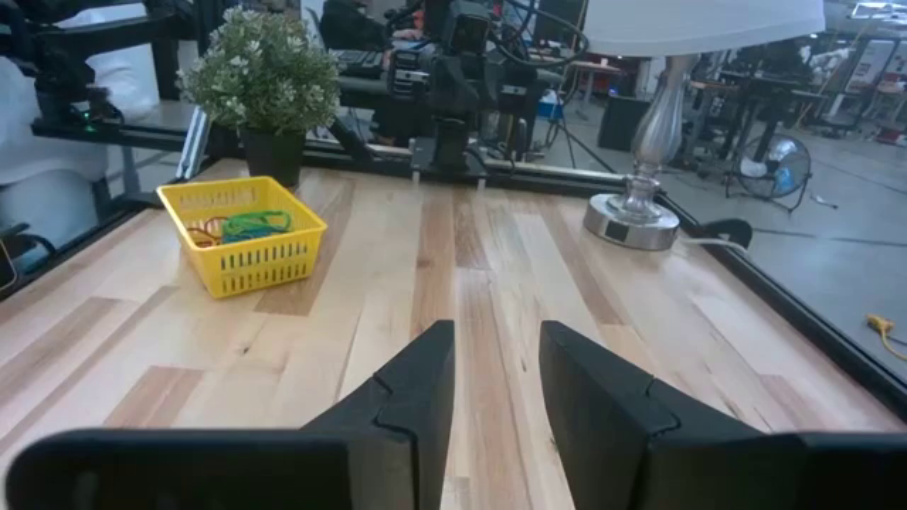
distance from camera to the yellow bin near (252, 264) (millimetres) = 392
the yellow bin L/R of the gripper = left
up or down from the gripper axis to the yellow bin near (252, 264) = down
